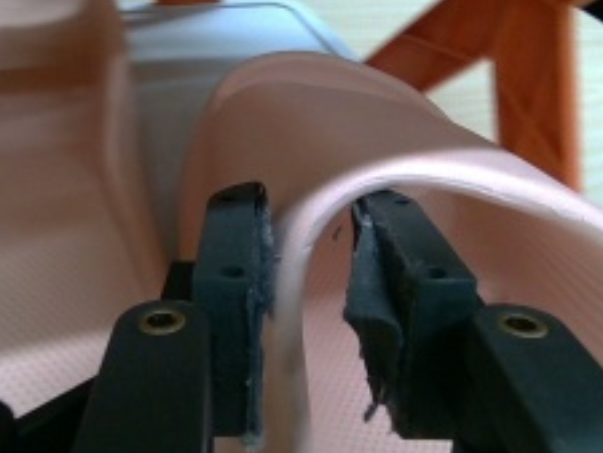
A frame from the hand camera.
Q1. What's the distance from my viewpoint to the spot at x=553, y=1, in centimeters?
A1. 18.2

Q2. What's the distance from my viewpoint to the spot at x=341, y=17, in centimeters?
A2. 36.5

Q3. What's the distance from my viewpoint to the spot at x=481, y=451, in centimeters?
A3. 7.3

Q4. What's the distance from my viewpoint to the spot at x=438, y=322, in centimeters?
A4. 7.8

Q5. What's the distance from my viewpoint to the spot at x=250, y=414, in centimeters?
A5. 8.3

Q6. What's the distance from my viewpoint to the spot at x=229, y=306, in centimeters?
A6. 7.8

